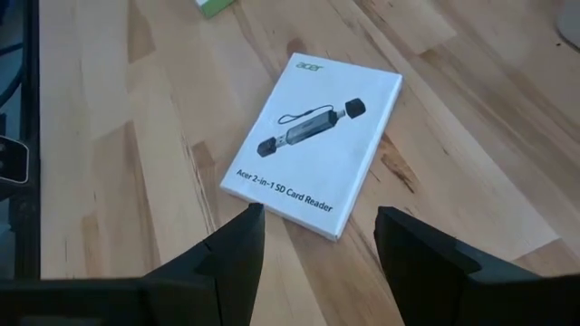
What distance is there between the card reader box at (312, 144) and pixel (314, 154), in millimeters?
7 mm
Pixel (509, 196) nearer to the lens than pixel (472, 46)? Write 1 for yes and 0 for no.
1
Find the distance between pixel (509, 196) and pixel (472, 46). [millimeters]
113 mm
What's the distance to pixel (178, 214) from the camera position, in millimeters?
211 mm
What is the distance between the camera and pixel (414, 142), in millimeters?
193 mm
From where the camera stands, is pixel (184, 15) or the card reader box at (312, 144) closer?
The card reader box at (312, 144)
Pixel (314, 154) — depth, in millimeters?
188 mm
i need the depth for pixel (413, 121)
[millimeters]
199 mm
